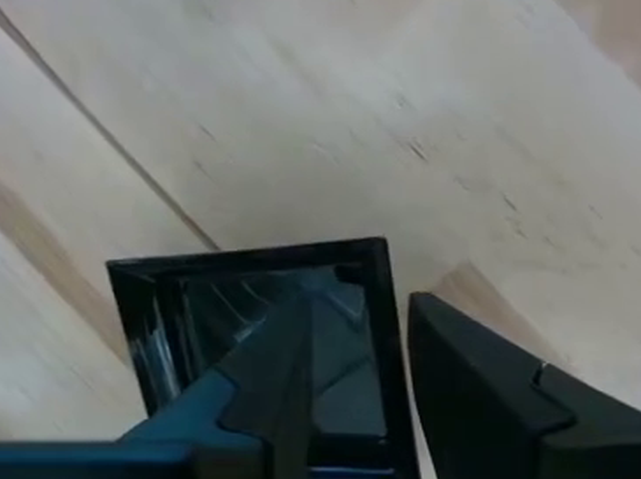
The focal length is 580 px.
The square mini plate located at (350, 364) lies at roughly one hundred twenty-three millimetres from the camera.
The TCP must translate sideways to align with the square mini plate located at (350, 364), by four millimetres to the left.
